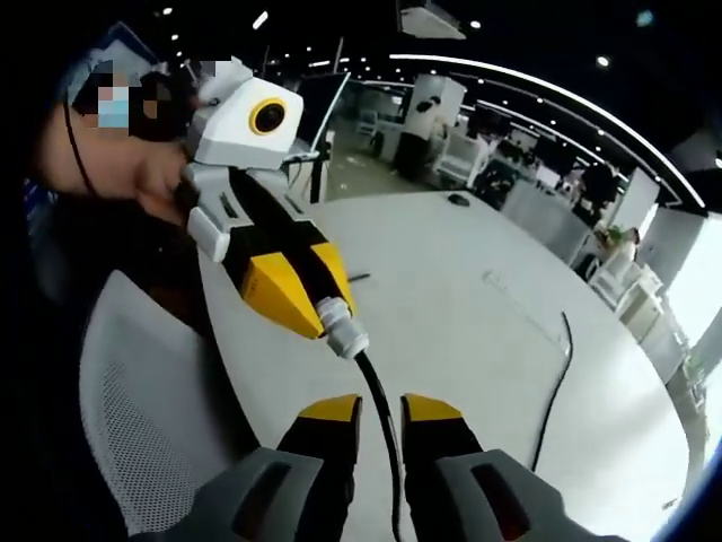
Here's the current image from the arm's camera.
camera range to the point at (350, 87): 387.5 centimeters
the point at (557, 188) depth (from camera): 255.3 centimeters
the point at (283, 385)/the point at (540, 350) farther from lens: the point at (540, 350)
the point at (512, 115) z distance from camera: 354.3 centimeters
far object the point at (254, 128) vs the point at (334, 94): the point at (334, 94)
